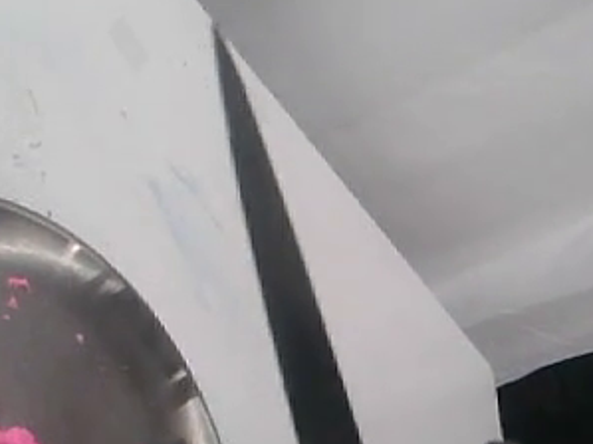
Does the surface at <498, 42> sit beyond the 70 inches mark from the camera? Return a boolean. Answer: false
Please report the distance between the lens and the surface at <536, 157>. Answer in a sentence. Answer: I'd say 35.2 inches.
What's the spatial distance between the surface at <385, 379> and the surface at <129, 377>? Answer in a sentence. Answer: The distance is about 12.9 inches.
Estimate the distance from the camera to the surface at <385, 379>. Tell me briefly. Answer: Roughly 28.8 inches.
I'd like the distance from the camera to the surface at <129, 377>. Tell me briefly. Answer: 17.4 inches or so.
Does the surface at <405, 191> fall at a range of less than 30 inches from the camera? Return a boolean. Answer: false
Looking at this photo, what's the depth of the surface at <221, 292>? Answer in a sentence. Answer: It's 21.9 inches away.
